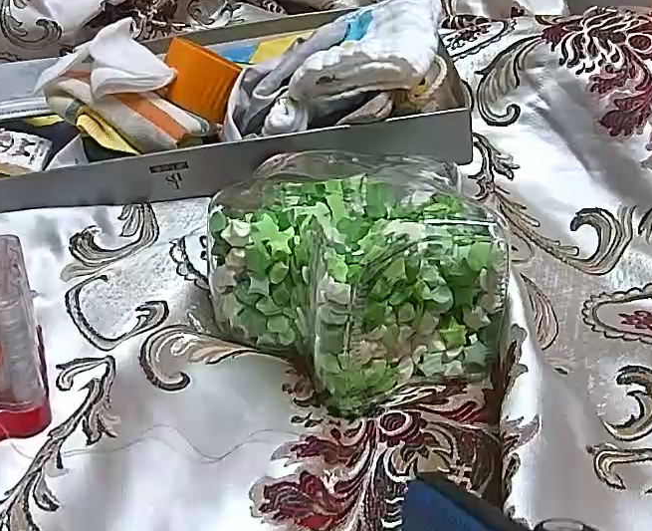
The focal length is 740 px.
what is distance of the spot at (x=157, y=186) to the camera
It's about 17 in away.
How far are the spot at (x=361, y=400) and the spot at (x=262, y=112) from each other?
~8 in
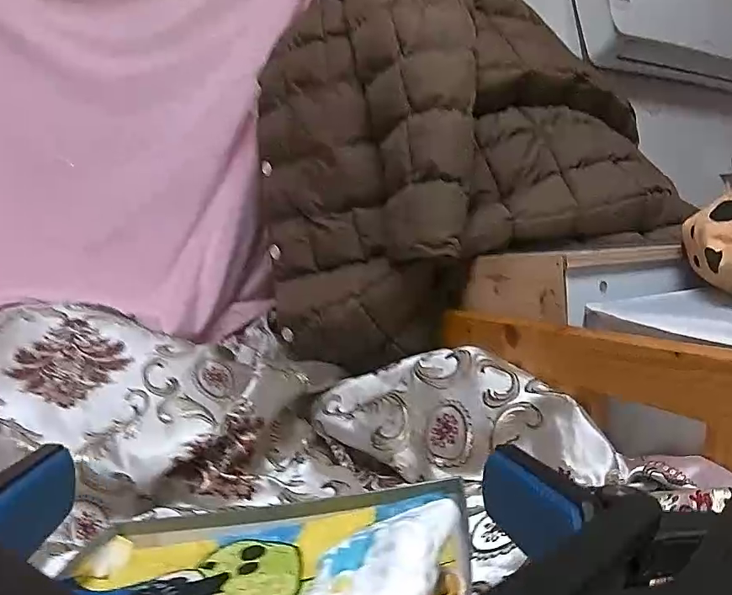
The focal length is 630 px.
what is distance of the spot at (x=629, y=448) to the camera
It's about 19 in away.
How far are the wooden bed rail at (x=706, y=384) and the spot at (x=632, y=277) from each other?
~12 in
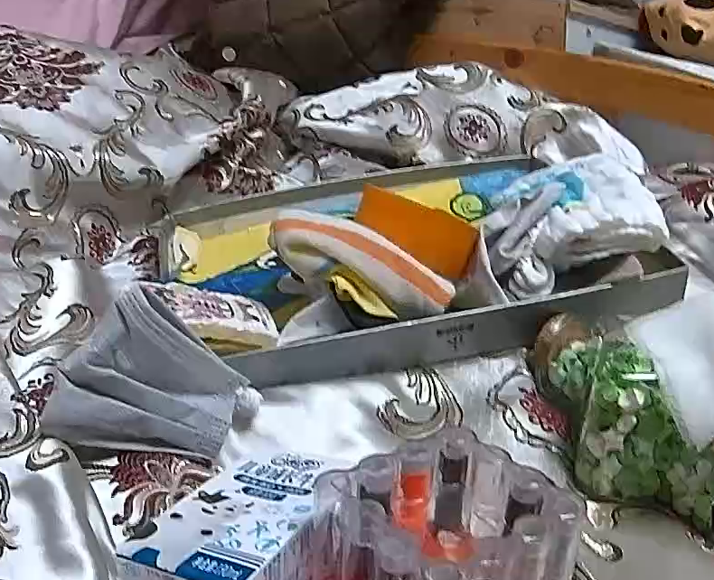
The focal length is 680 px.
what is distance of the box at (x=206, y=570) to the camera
It's about 8 in away.
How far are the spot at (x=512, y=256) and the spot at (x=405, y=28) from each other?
~23 in
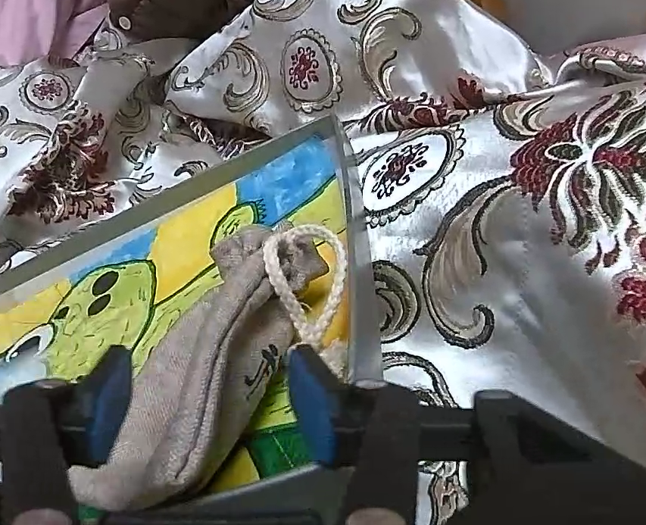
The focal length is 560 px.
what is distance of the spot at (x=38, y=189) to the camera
It's about 23 in away.
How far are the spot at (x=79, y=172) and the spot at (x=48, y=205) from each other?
~2 in
